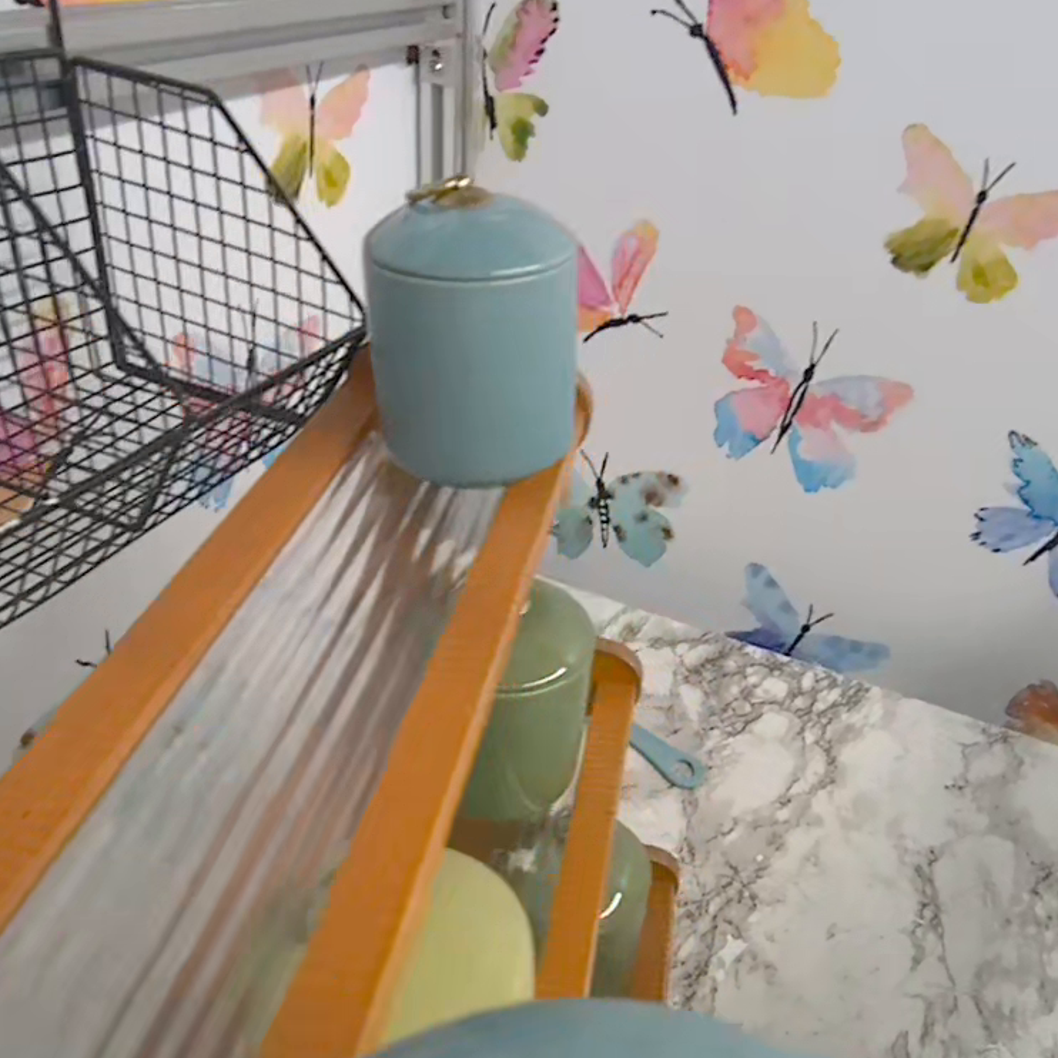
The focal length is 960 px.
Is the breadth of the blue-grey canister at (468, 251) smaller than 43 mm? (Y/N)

N

